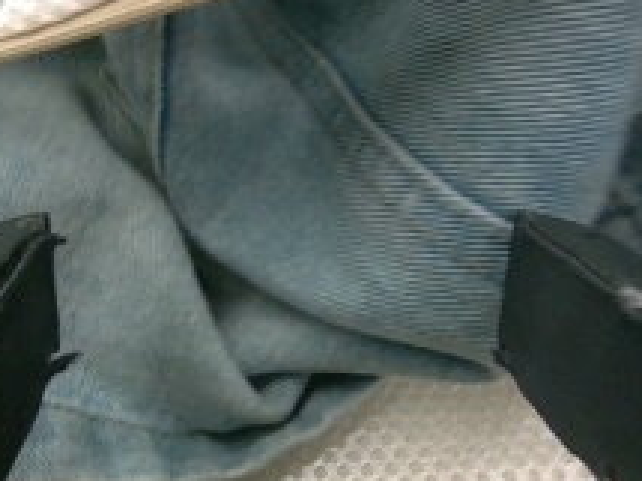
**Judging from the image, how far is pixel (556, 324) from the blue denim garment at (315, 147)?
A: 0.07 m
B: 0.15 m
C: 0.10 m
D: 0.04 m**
D

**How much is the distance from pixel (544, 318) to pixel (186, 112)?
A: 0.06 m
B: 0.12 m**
A

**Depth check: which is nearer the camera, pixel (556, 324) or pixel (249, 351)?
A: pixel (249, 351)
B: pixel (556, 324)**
B

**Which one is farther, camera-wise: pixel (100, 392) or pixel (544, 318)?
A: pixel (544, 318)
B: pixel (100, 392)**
B

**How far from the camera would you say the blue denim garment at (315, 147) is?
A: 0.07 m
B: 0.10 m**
B

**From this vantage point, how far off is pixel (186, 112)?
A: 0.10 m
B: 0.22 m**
A

